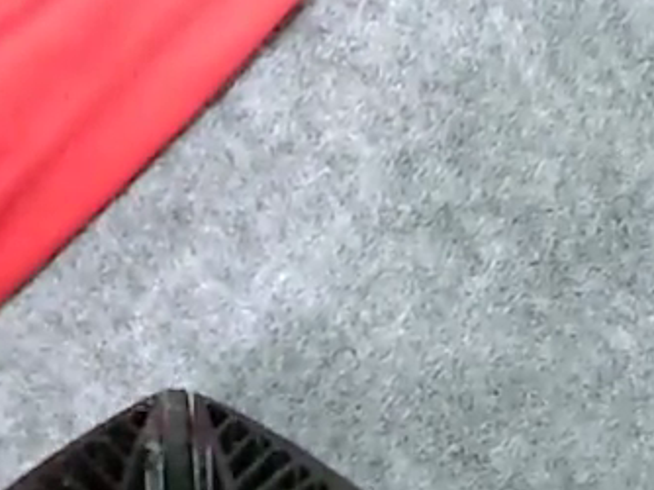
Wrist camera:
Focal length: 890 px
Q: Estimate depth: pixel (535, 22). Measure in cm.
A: 18 cm
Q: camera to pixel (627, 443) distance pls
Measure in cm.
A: 18 cm
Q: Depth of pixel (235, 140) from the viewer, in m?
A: 0.16 m
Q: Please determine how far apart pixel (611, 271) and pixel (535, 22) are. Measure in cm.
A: 5 cm
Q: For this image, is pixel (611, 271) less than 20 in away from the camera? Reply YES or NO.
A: YES
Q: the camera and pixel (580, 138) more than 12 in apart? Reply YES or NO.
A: NO
